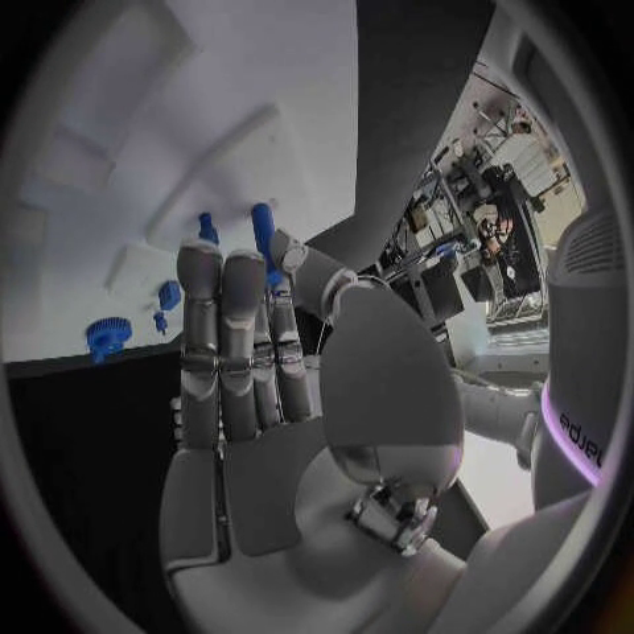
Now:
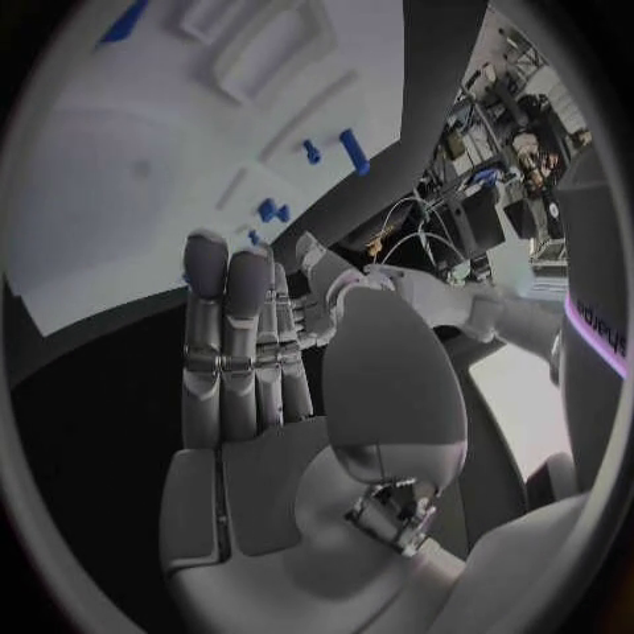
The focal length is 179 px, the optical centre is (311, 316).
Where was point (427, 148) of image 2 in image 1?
[390, 222]
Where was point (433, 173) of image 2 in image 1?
[396, 245]
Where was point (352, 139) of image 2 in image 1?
[270, 213]
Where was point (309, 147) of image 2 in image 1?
[206, 222]
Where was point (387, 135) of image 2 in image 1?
[334, 210]
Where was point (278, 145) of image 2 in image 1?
[160, 221]
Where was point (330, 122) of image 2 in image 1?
[236, 187]
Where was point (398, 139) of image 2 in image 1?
[352, 214]
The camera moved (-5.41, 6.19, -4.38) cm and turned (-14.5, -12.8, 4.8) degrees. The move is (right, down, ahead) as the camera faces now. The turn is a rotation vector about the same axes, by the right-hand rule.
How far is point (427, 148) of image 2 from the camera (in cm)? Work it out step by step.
In image 1: (390, 222)
Lens distortion: too large to triangulate
Depth ≈ 27.0 cm
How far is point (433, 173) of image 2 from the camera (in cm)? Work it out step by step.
In image 1: (396, 245)
Lens distortion: too large to triangulate
Depth ≈ 123.9 cm
